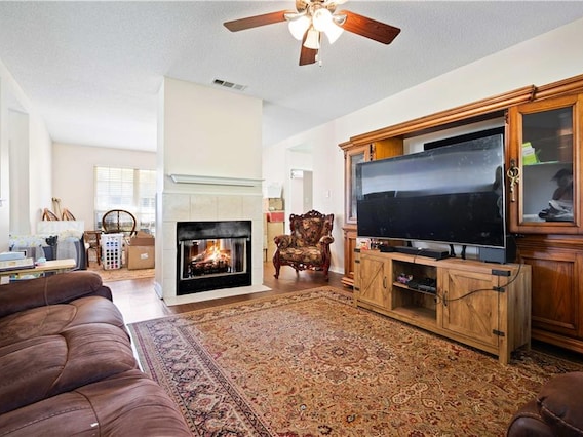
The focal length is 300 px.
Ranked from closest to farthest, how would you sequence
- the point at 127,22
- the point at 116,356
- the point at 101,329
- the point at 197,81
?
the point at 116,356
the point at 101,329
the point at 127,22
the point at 197,81

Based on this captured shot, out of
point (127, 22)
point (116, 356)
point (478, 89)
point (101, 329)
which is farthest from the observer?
point (478, 89)

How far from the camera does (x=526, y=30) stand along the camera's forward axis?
2459 millimetres

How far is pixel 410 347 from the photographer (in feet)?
7.21

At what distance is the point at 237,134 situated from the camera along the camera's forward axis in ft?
12.9

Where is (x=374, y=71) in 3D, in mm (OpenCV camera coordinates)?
(905, -1610, 3217)

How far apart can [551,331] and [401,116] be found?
2717 millimetres

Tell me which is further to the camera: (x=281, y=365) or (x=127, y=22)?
(x=127, y=22)

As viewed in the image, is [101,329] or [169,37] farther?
[169,37]

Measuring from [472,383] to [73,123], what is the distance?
662 cm

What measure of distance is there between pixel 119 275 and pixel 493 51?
5694 mm

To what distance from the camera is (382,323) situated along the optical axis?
105 inches

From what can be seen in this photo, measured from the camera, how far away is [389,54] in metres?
2.89

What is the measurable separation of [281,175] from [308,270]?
107 inches

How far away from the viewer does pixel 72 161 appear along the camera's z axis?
6821 mm

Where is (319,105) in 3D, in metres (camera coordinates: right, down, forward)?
(0.41, -1.63, 4.23)

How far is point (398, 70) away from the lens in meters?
3.19

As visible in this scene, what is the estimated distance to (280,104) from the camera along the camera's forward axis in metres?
4.24

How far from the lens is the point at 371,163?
10.4ft

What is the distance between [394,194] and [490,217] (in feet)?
2.93

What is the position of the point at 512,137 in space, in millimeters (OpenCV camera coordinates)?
(1804, -657, 2386)

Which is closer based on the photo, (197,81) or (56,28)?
(56,28)

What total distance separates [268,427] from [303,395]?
0.98ft
